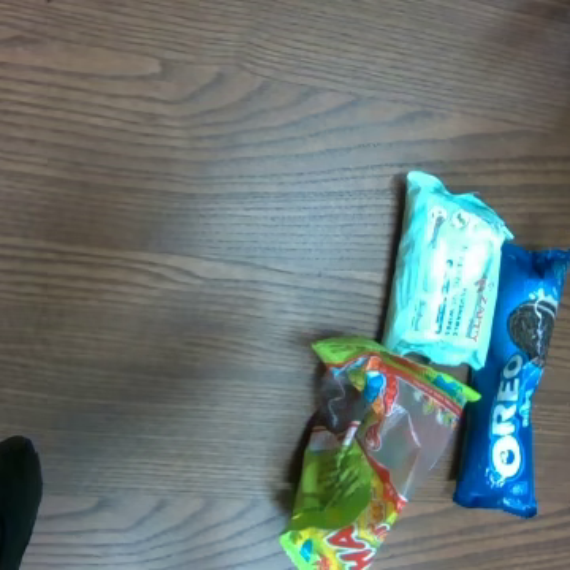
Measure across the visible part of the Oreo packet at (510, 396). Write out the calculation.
True size ≈ 17.9 cm
Edge pixels: (495, 506), (530, 252)
Apparent size = sqrt((530 - 495)^2 + (506 - 252)^2) = 256 px
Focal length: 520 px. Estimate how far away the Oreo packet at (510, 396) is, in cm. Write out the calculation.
Depth = focal length * true size / apparent size = 520 * 17.9 / 256 = 36.4 cm
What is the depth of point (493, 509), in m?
0.363
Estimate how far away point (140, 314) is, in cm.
33.2
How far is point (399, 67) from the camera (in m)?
0.355
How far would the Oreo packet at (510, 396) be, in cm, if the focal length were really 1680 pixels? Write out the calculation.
Depth = focal length * true size / apparent size = 1680 * 17.9 / 256 = 117.5 cm
